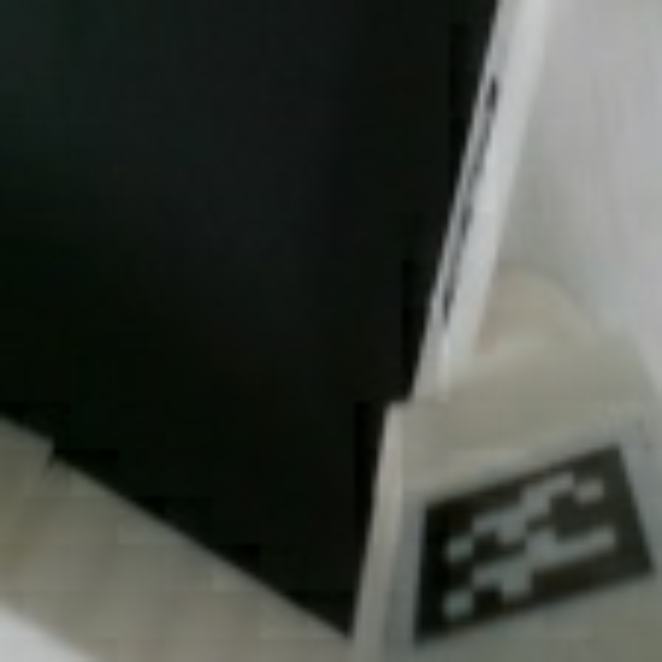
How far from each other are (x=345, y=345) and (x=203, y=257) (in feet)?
0.073

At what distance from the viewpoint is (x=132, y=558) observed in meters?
0.140

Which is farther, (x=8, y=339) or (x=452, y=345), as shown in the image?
(x=8, y=339)

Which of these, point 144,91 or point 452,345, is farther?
point 144,91

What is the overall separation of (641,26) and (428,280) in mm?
38

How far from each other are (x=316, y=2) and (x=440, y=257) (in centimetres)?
2.7

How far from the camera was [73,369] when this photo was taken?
0.489 feet

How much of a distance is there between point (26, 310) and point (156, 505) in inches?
0.98

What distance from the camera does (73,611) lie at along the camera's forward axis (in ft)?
0.427

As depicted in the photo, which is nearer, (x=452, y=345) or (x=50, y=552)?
(x=452, y=345)

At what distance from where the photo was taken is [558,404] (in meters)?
0.096

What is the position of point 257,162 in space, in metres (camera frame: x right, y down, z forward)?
(-0.011, -0.014, 0.142)

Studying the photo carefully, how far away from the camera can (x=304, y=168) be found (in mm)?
141

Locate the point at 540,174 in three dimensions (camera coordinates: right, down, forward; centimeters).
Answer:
(3.1, -1.3, 13.7)

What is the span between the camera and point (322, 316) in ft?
0.472

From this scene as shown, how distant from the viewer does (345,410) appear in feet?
0.478

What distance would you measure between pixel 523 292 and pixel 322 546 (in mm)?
40

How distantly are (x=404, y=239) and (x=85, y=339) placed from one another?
1.93 inches

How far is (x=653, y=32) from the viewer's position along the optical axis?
13.3 cm

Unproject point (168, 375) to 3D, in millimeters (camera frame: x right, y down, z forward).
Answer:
(-25, 4, 148)

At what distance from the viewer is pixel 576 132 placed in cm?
13.6
